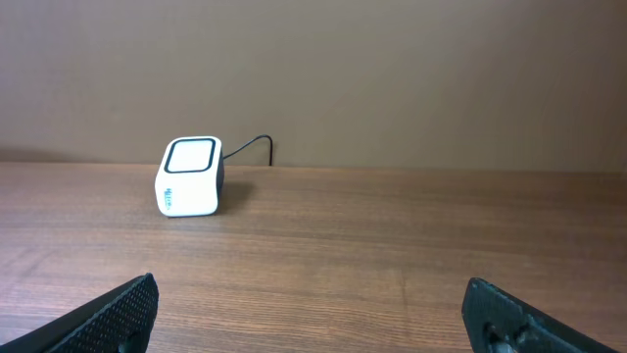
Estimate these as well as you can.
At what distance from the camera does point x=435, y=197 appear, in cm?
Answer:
52.0
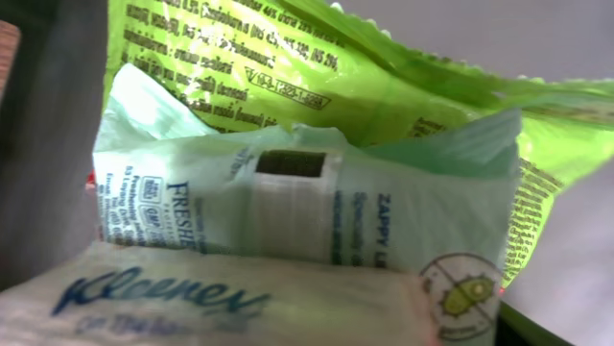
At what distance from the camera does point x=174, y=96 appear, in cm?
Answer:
6.9
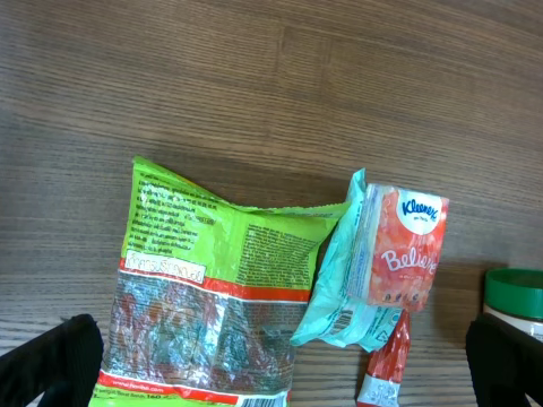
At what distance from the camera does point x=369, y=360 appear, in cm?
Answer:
29.3
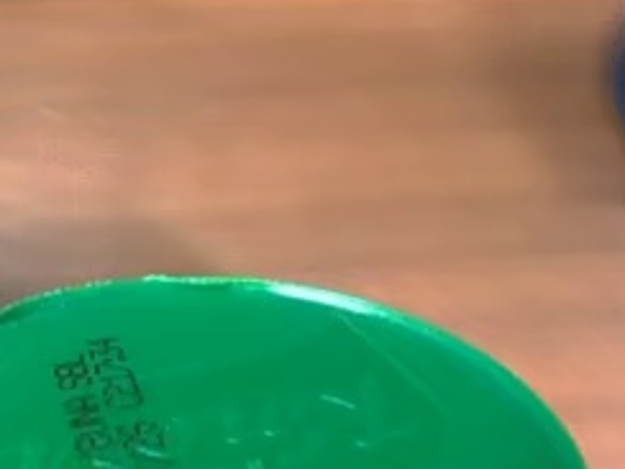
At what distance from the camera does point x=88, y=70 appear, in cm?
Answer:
59.7
